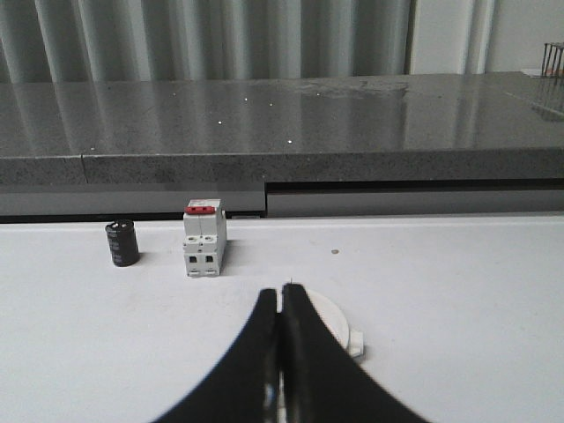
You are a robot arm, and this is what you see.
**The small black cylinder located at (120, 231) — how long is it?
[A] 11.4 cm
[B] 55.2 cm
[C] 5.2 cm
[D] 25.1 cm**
[C]

